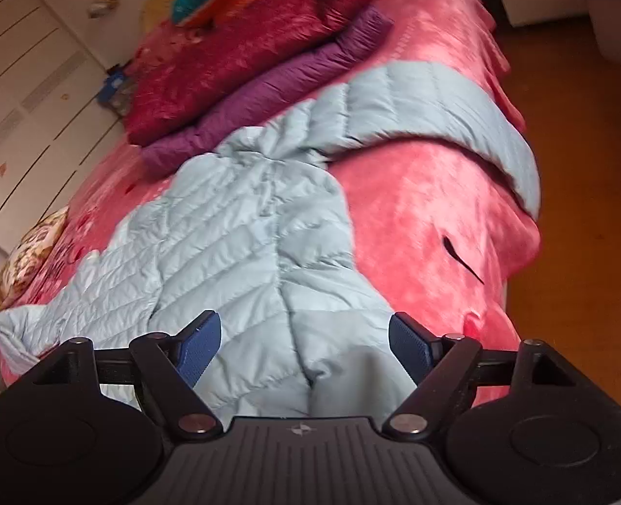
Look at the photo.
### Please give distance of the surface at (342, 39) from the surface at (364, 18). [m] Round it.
0.05

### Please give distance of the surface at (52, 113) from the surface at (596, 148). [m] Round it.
3.09

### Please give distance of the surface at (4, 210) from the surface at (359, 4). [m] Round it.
2.55

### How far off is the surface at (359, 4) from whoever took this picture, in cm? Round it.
44

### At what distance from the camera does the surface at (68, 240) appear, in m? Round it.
0.82

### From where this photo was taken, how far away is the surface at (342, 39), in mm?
468

